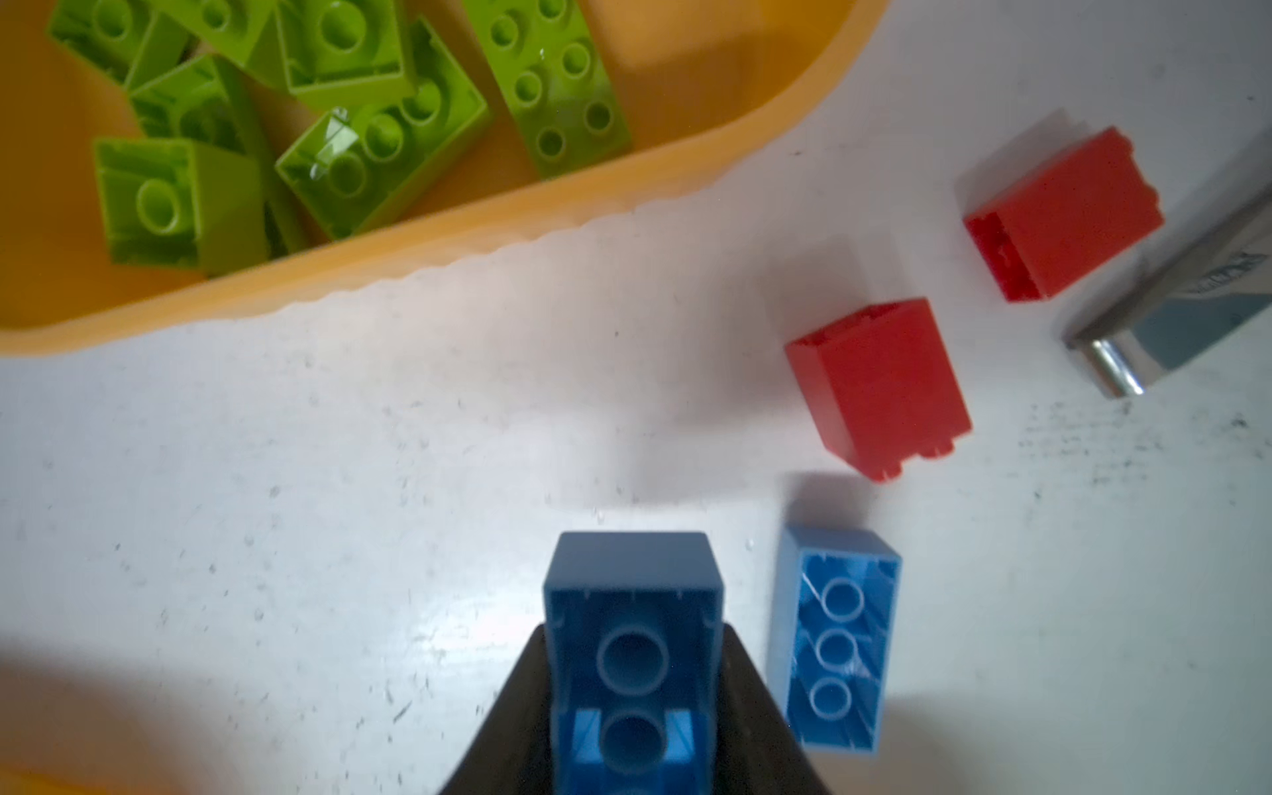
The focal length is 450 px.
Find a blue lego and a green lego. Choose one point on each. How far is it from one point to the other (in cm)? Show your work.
Blue lego: pixel (633, 589), depth ≈ 7.5 cm
Green lego: pixel (368, 158), depth ≈ 14.2 cm
Difference in the image plane ≈ 13.1 cm
Depth difference = 14.2 - 7.5 = 6.7 cm
Straight-line distance = √(difference in the image plane² + depth difference²) = √(13.1² + 6.7²) = 14.7 cm
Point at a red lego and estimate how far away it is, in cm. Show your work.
Pixel: (1070, 216)
Edges: (1036, 172), (1098, 266)
Size in pixels = √((1098 - 1036)² + (266 - 172)²) = 113 px
Physical size ≈ 3.2 cm
Depth = focal length × physical size / size in pixels = 450 × 3.2 / 113 = 12.7 cm
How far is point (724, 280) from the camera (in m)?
0.154
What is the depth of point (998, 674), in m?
0.164
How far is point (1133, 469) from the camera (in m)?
0.153
